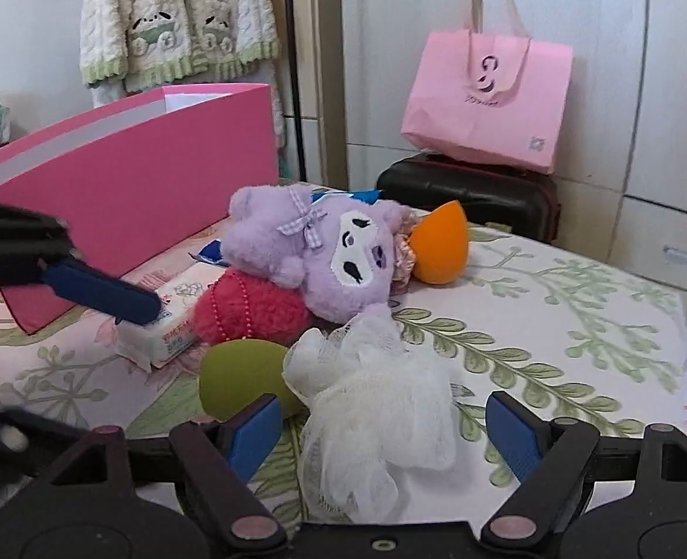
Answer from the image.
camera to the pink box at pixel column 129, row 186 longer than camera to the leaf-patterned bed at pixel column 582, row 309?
Yes.
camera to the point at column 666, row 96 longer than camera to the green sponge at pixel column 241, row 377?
Yes.
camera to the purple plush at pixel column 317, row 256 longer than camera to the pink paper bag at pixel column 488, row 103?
No.
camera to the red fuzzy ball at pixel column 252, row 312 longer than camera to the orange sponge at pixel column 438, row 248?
No.
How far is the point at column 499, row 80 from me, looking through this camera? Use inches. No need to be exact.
About 29 in.
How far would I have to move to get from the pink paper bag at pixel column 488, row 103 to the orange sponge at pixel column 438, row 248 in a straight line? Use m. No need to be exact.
About 0.62 m.
